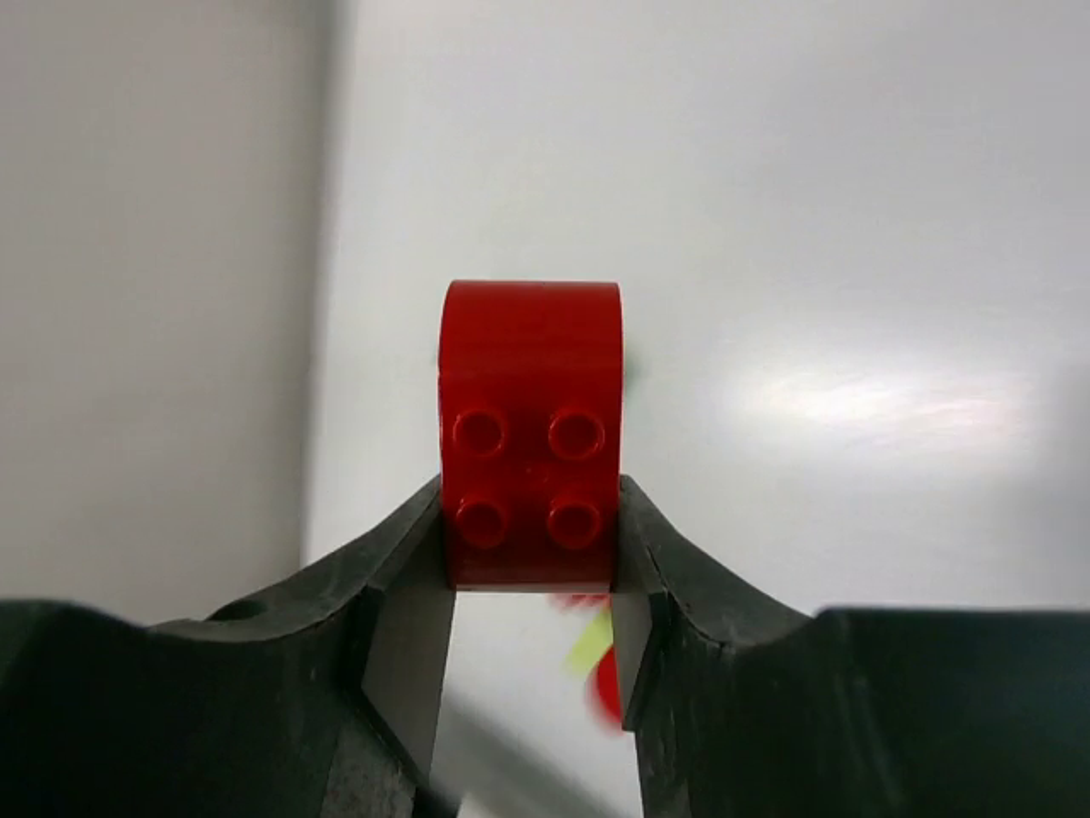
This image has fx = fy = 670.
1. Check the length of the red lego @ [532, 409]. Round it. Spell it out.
Six centimetres
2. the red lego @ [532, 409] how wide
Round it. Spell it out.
Three centimetres
